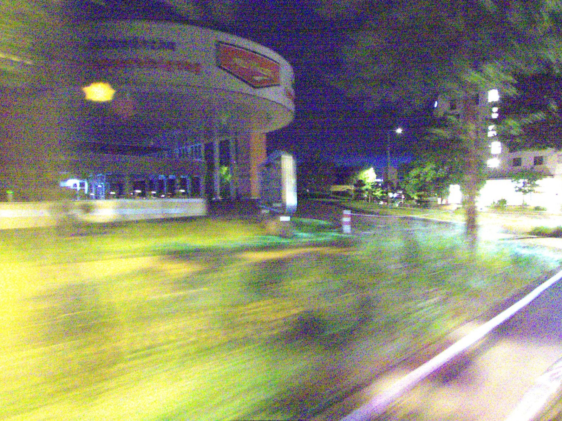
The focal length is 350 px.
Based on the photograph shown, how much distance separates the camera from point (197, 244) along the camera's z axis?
9.44 m

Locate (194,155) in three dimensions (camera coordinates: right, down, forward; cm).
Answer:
(-1649, -1001, 6518)

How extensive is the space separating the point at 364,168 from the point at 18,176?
59.8m

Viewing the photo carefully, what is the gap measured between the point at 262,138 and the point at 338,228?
135 ft

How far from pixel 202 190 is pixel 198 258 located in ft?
187

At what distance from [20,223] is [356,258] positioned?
11550 mm

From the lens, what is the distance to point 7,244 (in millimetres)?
8043

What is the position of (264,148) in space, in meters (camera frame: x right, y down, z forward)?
(-2.67, -9.29, 54.27)

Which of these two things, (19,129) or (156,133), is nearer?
(19,129)

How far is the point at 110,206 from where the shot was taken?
1379cm

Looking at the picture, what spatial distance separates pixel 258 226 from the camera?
14.2m

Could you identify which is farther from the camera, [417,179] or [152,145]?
[152,145]

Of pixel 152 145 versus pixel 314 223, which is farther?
pixel 152 145

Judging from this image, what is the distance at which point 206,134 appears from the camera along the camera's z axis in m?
54.7

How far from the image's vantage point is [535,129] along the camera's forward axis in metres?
16.8

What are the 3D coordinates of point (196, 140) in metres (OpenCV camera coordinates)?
(-15.02, -11.90, 61.22)

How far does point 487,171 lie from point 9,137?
6021 cm

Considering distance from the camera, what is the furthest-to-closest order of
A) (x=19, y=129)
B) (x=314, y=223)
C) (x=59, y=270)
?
(x=19, y=129) → (x=314, y=223) → (x=59, y=270)

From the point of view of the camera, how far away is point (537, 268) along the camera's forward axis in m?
7.44

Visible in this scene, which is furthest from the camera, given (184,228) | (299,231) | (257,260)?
(299,231)

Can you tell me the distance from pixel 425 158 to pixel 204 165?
36810 millimetres

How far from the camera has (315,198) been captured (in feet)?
137

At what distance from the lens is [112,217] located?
1386cm
